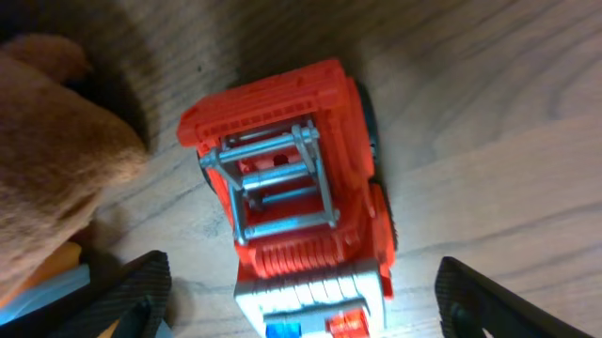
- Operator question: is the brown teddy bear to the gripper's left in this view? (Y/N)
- Y
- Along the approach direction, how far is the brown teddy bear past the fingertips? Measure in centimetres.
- About 2.0 cm.
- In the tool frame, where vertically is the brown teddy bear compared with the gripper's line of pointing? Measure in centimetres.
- 3.5 cm up.
